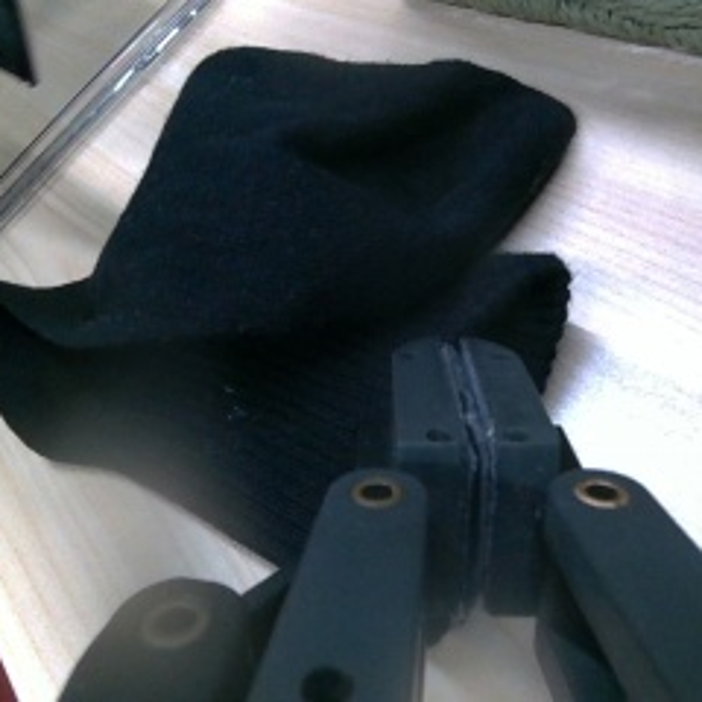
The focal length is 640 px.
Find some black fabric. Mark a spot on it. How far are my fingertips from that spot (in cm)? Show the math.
Where the fingertips would meet: pixel (443, 385), depth ≈ 11.2 cm
Black fabric: pixel (191, 372), depth ≈ 13.5 cm
Ahead = object depth − fingertip depth = 13.5 − 11.2 = 2.3 cm
Right of the fingertips ≈ -5.2 cm
Down from the fingertips ≈ -0.1 cm
Total distance = √(ahead² + right² + down²) = √(2.3² + (-5.2)² + (-0.1)²) = 5.7 cm
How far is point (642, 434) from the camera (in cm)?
10.9
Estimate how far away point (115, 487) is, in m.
0.153
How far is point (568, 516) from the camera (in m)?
0.065
